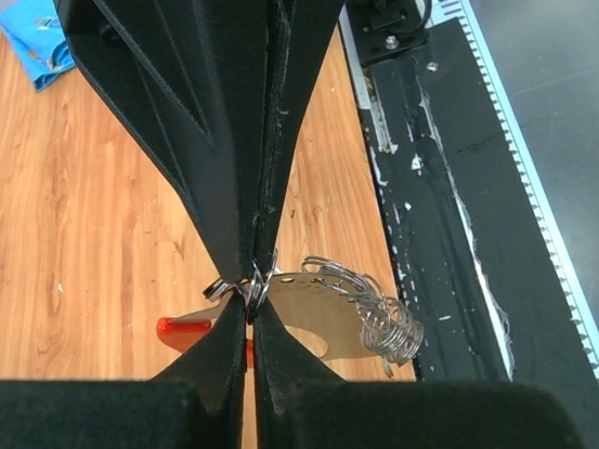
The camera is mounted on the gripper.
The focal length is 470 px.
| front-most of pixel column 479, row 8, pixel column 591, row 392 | pixel column 591, row 392 |
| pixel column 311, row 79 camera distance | 10.2 centimeters |
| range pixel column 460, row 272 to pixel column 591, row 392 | 12.1 centimeters |
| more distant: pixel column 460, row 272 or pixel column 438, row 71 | pixel column 438, row 71 |
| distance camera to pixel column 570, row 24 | 46.6 centimeters |
